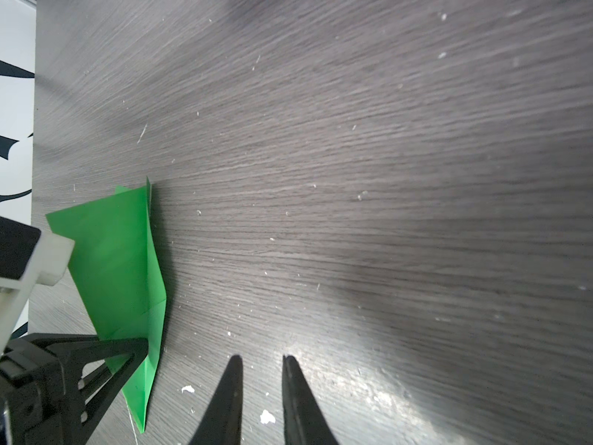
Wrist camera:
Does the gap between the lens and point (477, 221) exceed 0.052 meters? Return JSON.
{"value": true}
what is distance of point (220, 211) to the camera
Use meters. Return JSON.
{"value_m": 0.167}
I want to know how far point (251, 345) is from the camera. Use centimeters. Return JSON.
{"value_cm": 15.0}
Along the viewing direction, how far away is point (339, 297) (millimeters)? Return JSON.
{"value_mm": 125}
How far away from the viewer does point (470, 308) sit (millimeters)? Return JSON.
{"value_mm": 102}
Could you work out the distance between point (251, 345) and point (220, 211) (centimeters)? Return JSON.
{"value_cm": 8.3}
